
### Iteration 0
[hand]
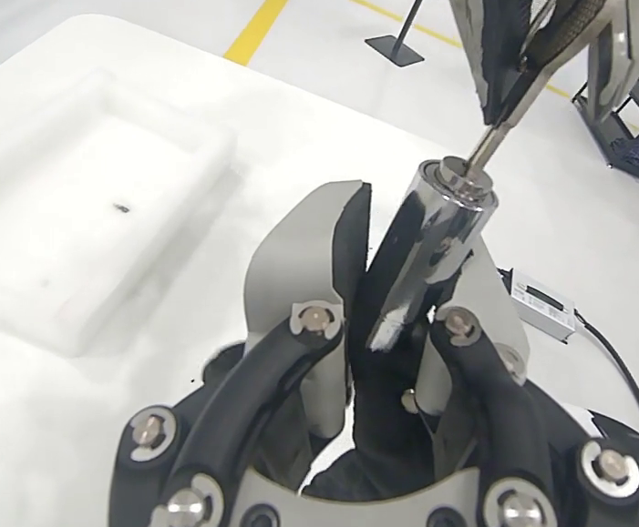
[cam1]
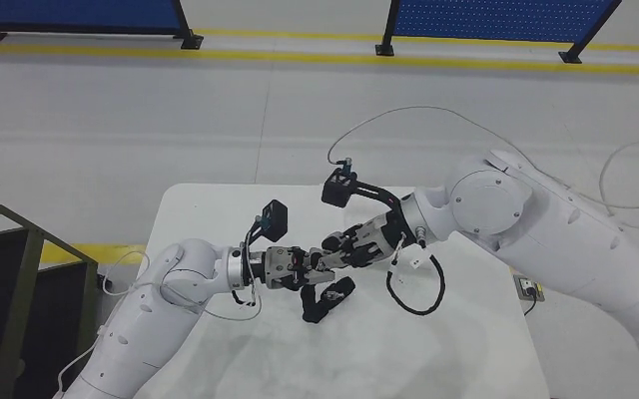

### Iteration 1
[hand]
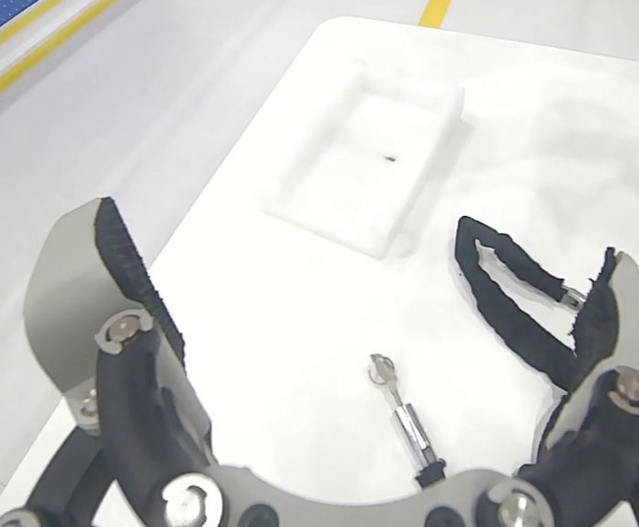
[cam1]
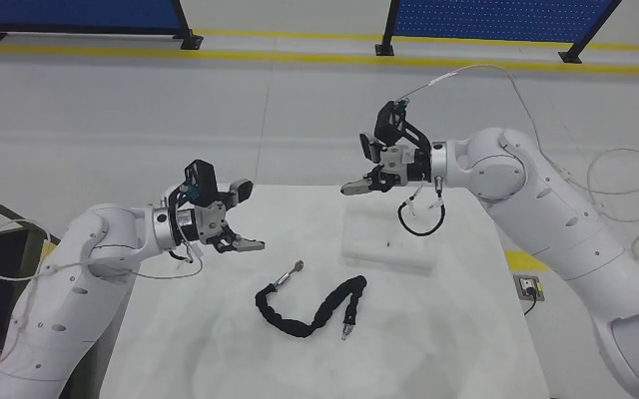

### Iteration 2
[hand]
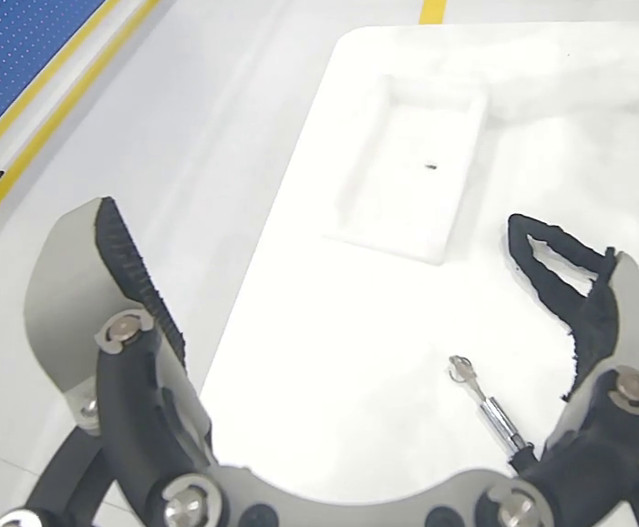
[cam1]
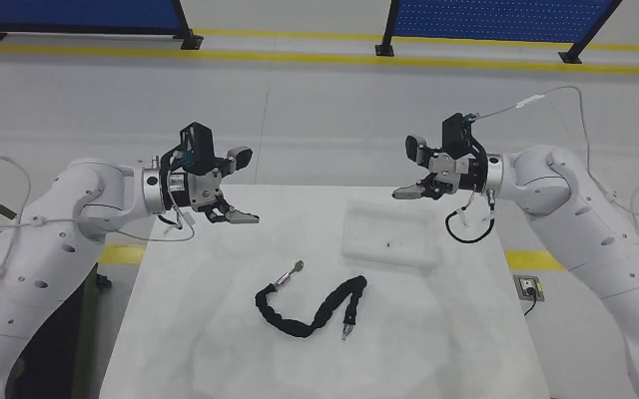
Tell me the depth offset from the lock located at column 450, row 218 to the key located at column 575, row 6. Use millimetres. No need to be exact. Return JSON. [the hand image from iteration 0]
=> {"value_mm": -31}
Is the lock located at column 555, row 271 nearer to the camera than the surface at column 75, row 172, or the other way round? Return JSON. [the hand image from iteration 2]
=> {"value": "lock located at column 555, row 271"}
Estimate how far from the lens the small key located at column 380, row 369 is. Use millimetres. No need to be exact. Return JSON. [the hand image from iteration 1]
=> {"value_mm": 397}
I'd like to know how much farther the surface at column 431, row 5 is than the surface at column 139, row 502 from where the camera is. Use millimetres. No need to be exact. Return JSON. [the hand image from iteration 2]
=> {"value_mm": 1690}
